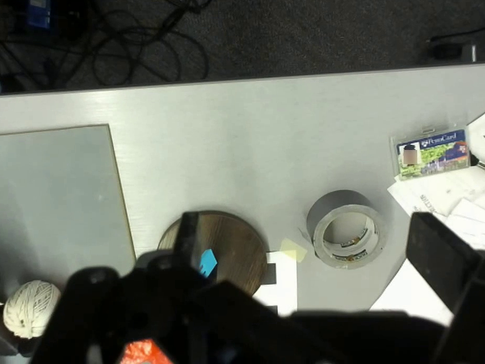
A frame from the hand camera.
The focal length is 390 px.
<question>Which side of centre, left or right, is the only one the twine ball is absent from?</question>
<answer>Right</answer>
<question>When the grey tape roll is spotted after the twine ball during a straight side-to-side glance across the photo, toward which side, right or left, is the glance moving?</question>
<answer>Right</answer>
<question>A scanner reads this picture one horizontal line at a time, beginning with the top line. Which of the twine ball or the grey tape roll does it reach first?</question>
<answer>The grey tape roll</answer>
